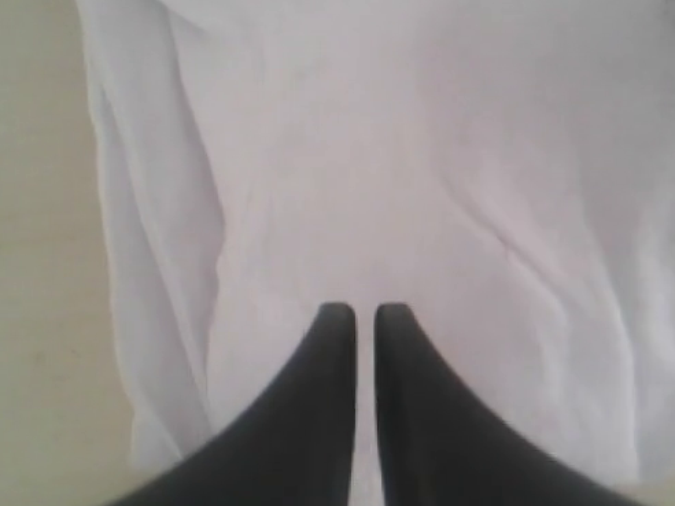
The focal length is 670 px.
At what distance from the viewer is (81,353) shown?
220mm

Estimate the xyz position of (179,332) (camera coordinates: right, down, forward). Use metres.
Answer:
(-0.050, 0.025, 0.218)

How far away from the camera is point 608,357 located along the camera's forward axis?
218 millimetres

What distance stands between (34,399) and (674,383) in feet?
0.681

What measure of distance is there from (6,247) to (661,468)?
228 millimetres

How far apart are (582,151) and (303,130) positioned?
9.1 cm

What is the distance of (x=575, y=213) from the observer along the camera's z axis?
8.60 inches

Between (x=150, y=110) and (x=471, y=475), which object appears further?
(x=150, y=110)

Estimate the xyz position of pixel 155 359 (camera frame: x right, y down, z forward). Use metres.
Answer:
(-0.057, 0.034, 0.218)

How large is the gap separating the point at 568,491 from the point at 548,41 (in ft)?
0.585

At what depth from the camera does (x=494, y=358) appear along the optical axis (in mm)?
217

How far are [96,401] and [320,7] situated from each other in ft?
0.467

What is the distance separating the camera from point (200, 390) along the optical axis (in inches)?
8.59

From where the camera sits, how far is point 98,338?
8.63 inches

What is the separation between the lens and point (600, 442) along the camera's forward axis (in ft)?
0.728

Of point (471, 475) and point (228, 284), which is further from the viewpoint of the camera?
point (228, 284)

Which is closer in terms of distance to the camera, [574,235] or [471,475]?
[471,475]

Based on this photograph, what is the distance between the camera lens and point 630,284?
21.9 cm

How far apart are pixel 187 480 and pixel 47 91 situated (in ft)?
0.590

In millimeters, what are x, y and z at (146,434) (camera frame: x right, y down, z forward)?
(-60, 57, 219)

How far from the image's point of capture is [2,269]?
0.219 meters
